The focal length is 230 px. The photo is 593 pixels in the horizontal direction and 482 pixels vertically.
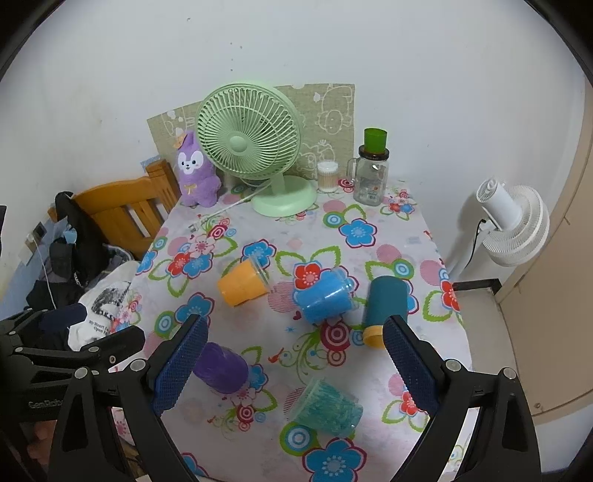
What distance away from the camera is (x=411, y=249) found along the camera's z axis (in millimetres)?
444

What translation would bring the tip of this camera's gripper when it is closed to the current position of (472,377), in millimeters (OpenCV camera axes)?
(65, 10, -74)

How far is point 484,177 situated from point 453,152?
190 millimetres

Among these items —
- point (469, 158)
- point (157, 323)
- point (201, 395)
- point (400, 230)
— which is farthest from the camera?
point (469, 158)

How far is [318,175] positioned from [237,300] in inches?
15.45

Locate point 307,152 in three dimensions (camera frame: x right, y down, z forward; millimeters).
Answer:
(35, -286, 600)

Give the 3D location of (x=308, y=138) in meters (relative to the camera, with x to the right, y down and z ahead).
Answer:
(0.039, -0.316, 0.569)

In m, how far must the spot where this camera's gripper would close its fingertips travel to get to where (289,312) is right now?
0.26

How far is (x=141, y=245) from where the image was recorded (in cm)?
87.5

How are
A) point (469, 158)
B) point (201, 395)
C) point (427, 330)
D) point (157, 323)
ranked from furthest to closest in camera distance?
1. point (469, 158)
2. point (157, 323)
3. point (427, 330)
4. point (201, 395)

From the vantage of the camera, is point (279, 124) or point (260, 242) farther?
point (260, 242)

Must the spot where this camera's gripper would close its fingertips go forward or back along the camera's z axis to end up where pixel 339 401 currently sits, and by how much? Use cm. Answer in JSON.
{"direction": "forward", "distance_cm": 9.9}

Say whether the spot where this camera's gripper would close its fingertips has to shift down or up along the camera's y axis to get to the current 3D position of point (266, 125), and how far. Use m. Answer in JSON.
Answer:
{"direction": "up", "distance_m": 0.254}

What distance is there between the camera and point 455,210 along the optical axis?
69.2cm

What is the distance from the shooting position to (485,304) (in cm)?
102.5

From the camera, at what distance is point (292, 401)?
28.1 cm

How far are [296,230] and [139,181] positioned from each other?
0.57 m

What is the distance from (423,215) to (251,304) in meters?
0.68

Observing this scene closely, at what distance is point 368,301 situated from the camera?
34.5 centimetres

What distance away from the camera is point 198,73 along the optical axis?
42.0 centimetres

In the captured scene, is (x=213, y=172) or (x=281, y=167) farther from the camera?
(x=213, y=172)

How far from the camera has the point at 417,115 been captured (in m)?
0.48

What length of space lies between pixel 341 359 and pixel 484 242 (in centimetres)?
64.4

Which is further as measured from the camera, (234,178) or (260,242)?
(234,178)

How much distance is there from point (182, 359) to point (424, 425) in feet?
1.13

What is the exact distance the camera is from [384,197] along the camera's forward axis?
539 millimetres

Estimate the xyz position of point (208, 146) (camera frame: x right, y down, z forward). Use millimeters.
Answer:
(-171, -214, 398)
